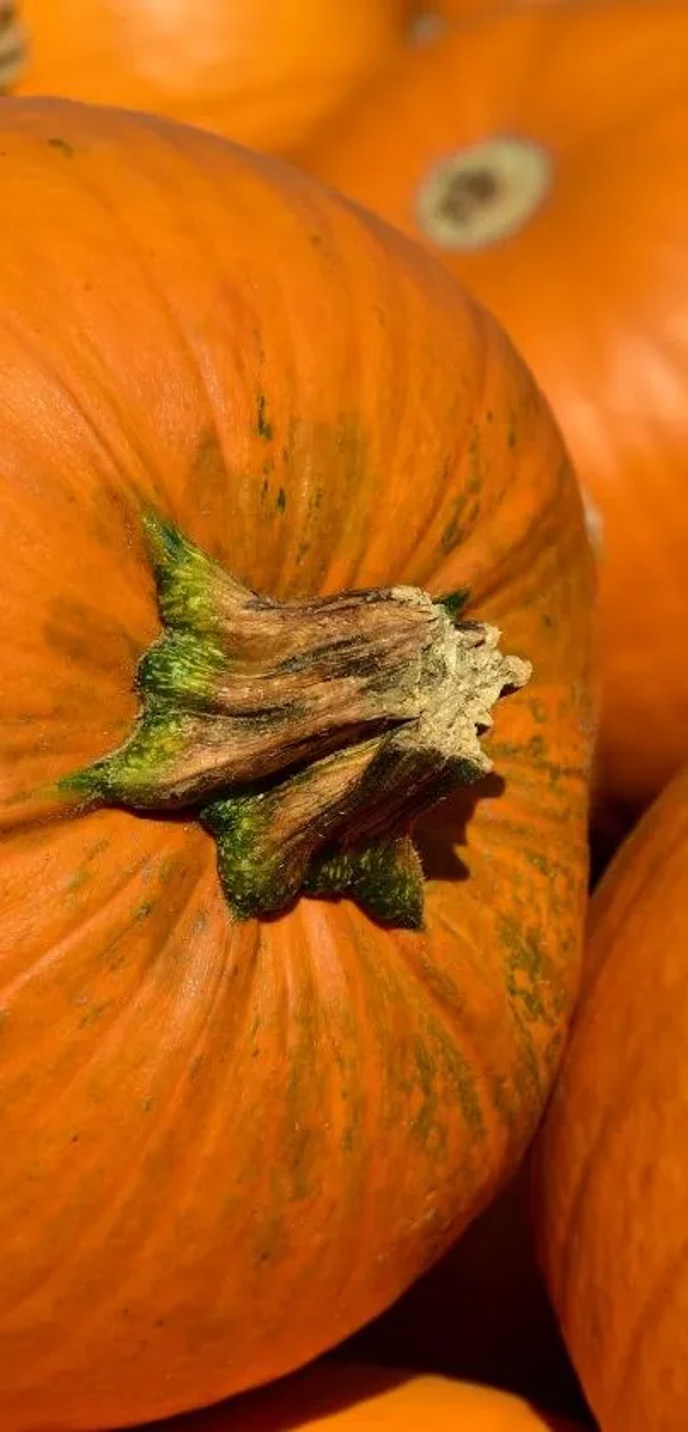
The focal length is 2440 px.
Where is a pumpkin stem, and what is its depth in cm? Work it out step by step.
Pixel: (304, 727)
Opposite edges: (144, 704), (489, 762)
Size in the image = √((489 − 144)² + (762 − 704)²) = 350 px
True size ≈ 8.0 cm
Distance = focal length × true size ÷ size in the image = 2440 × 8.0 ÷ 350 = 55.8 cm
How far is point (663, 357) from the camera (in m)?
0.799
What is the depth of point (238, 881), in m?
0.561
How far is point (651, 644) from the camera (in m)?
0.822
